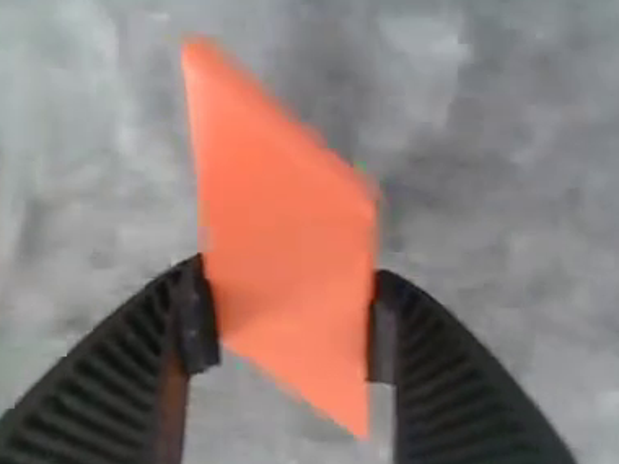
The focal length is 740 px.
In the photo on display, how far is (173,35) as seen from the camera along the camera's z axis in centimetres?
12.1

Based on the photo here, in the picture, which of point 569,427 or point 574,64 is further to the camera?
point 569,427

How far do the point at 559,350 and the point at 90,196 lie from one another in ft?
0.326

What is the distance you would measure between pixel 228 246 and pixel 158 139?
3.1 centimetres

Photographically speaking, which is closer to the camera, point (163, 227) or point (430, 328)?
point (430, 328)

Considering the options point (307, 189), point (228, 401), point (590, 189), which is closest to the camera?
point (307, 189)

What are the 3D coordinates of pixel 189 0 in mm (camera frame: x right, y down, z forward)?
(-20, -38, 118)

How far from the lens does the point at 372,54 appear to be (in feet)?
0.400

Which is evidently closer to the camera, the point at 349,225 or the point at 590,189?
the point at 349,225

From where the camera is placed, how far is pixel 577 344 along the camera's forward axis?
0.155 meters

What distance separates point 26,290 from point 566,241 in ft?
0.355

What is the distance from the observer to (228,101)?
0.317ft

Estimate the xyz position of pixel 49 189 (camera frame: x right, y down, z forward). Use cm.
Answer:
(-5.0, -0.8, 14.0)

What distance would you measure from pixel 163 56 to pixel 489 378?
0.073 meters

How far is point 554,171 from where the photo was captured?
0.437 ft

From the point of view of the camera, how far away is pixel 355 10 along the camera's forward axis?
11.8 cm

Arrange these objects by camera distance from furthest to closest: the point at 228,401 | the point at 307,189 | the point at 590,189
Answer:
the point at 228,401, the point at 590,189, the point at 307,189

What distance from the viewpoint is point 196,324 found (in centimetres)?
11.2

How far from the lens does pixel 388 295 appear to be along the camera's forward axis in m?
0.118

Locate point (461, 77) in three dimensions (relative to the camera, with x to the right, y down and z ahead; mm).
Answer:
(26, -26, 124)

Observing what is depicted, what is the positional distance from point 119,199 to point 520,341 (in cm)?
8.6

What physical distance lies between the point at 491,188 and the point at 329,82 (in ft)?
0.118

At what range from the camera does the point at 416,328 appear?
0.110 metres
